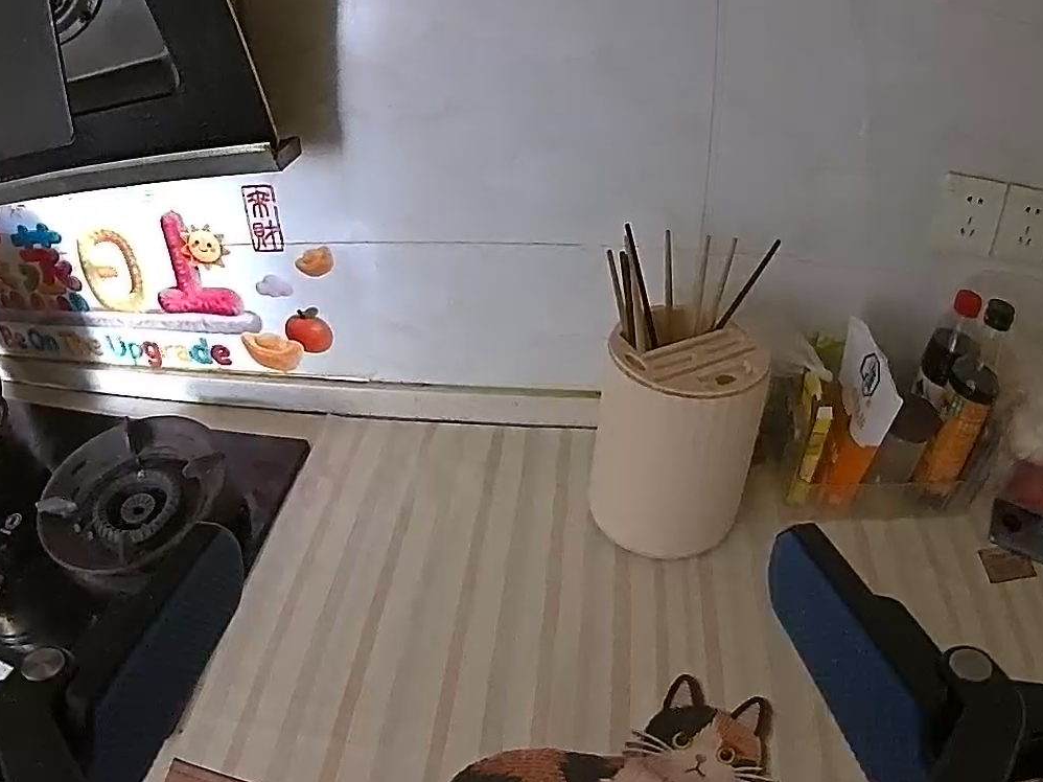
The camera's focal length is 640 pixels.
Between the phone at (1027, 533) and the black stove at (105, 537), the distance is 95.4 cm.
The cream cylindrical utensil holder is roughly 13.2 cm across.
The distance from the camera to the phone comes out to 50.2 cm.
